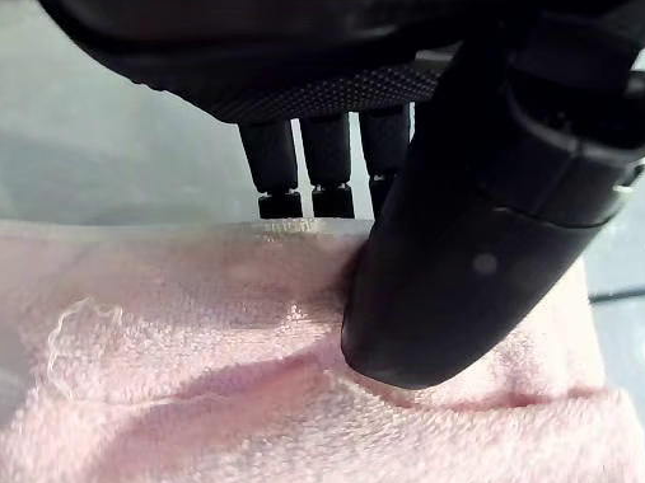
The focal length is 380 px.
depth of the spot at <257, 115> (inches):
3
depth of the spot at <158, 57> (inches):
2
depth of the spot at <551, 211> (inches):
2
depth of the spot at <265, 45> (inches):
2
